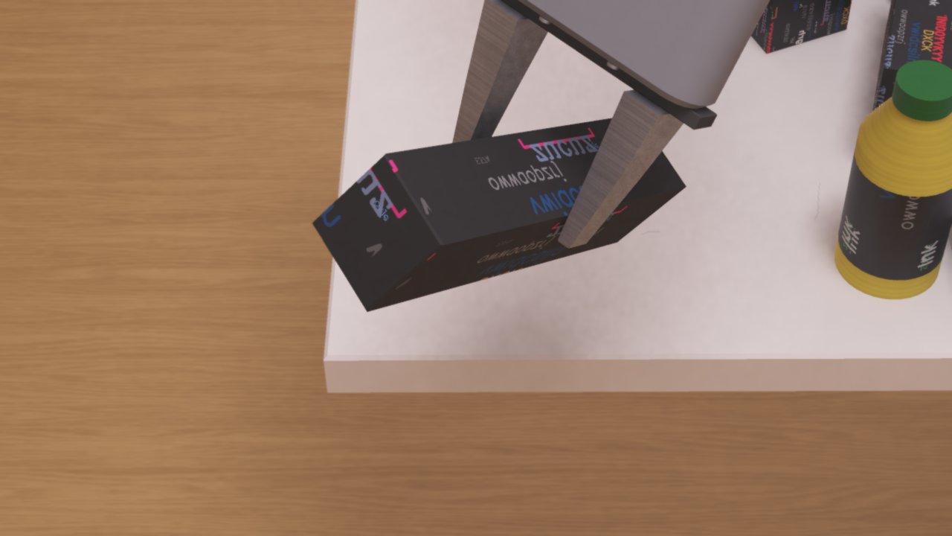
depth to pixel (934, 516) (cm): 190.2
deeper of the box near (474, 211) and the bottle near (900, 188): bottle
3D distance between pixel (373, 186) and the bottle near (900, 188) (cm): 34.1
